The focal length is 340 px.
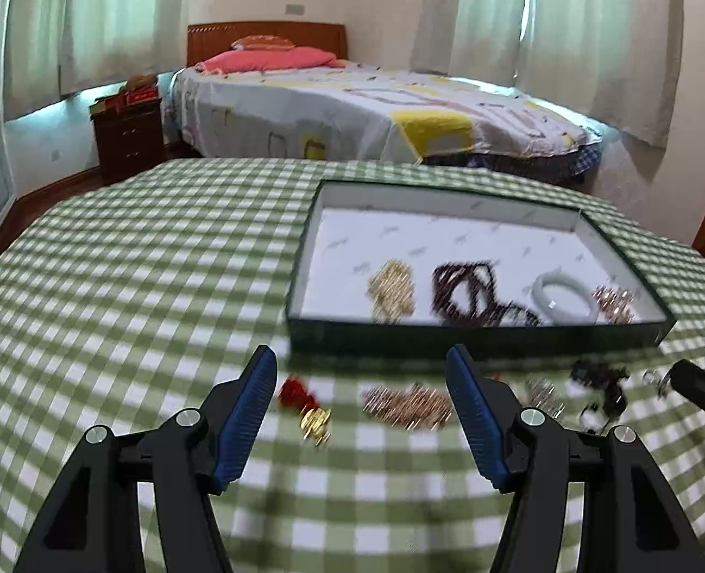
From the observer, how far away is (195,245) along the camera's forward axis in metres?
0.298

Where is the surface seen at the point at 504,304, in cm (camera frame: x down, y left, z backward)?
(1.6, -12.1, -24.9)

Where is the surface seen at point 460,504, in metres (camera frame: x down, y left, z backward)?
(0.111, -0.053, -0.136)

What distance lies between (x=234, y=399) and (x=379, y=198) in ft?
1.006

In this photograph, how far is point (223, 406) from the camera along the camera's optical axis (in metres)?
0.083

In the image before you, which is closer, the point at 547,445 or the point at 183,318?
the point at 547,445

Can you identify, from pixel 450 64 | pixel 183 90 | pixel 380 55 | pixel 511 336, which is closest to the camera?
pixel 511 336

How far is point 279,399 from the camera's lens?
0.592ft

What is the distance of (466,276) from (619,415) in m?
0.173

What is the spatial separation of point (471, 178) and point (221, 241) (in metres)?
0.419

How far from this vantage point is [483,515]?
13.0 centimetres

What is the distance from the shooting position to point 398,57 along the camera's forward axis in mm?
2057

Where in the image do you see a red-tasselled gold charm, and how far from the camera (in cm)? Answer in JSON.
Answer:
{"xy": [308, 407], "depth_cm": 17.4}

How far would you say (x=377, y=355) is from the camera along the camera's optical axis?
206 mm

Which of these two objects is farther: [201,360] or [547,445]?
[201,360]

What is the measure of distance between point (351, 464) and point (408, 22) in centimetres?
264.1

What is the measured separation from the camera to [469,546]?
0.118 meters

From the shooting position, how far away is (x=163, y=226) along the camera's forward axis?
323mm
